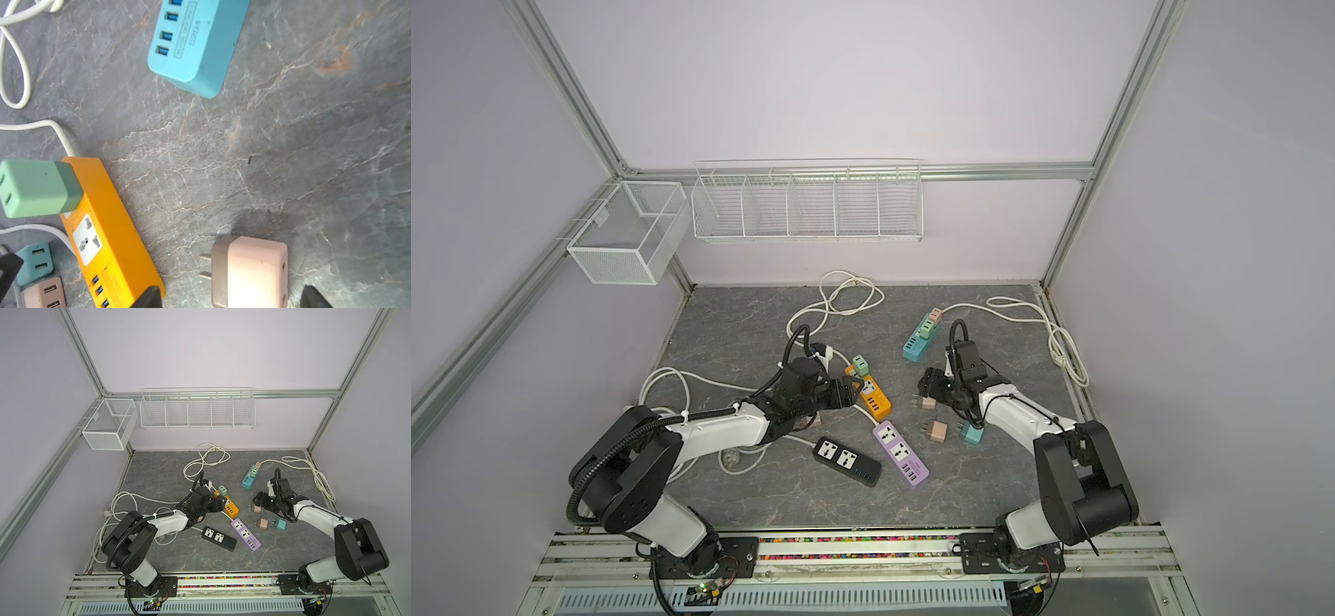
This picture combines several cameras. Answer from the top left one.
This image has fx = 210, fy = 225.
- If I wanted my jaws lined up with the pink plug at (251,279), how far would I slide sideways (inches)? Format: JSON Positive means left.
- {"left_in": -0.5}
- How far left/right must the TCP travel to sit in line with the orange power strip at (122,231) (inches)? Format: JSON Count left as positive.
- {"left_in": 3.8}
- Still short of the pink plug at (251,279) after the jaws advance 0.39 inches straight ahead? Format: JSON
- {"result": true}
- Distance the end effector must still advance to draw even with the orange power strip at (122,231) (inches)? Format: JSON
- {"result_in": 3.6}
